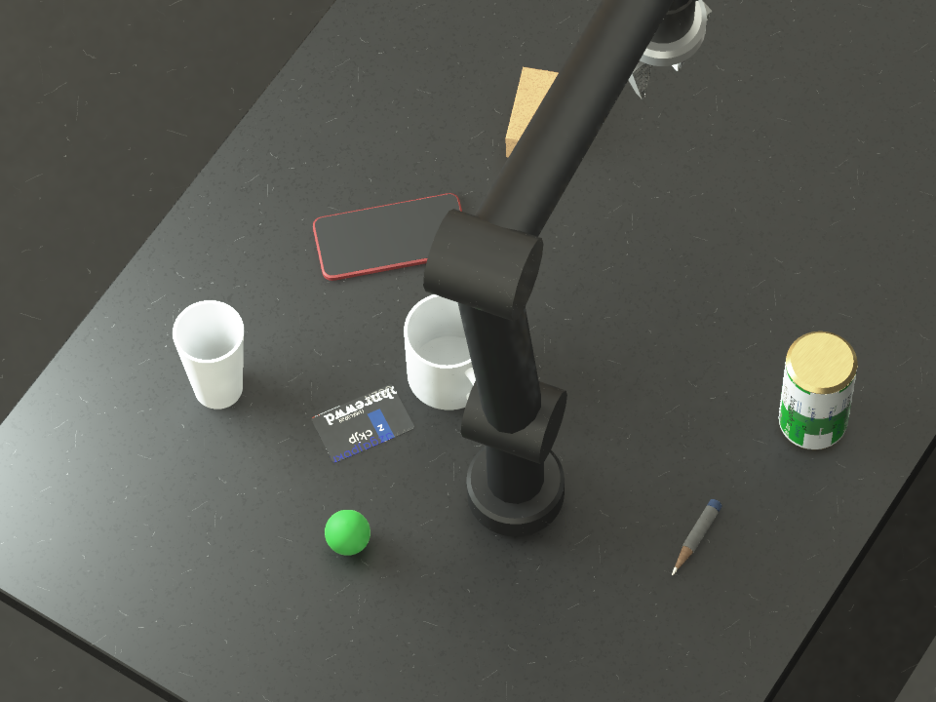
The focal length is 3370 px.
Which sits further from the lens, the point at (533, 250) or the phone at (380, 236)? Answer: the phone at (380, 236)
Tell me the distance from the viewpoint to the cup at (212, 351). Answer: 3.24 meters
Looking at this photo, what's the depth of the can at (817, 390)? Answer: 3.10 meters
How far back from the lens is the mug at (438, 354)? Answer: 3.26 meters
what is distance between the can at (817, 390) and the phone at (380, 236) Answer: 0.49 meters
